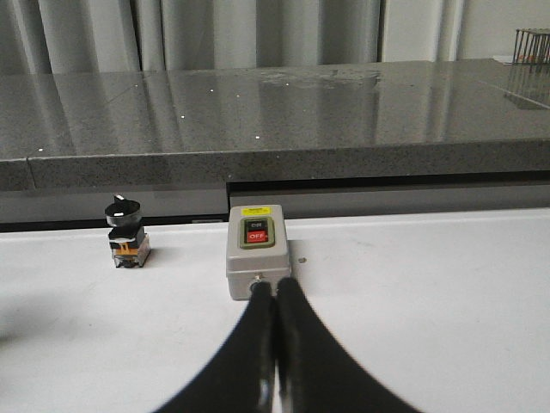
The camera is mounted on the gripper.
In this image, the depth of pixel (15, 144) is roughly 53.4 centimeters.
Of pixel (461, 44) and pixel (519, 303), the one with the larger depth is pixel (461, 44).
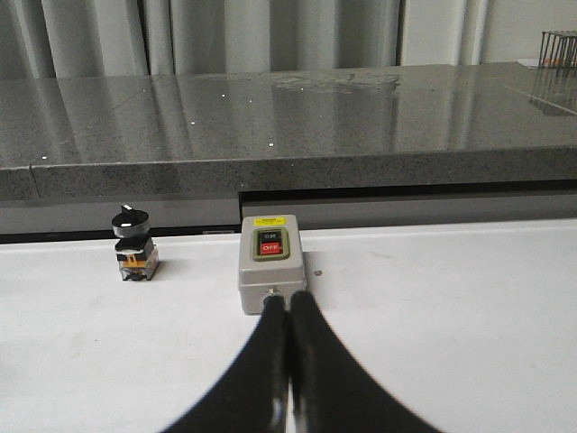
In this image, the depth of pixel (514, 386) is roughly 32.0 centimeters.
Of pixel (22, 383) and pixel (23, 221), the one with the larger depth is pixel (23, 221).
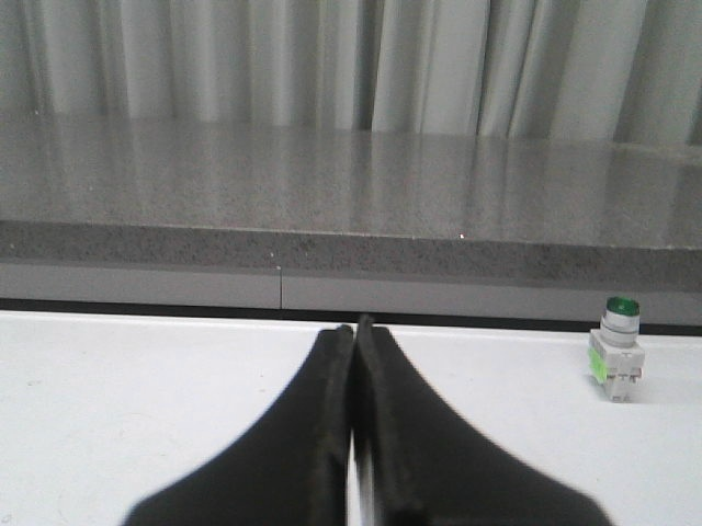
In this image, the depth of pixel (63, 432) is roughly 38.1 centimeters.
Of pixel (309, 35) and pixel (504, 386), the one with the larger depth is pixel (309, 35).
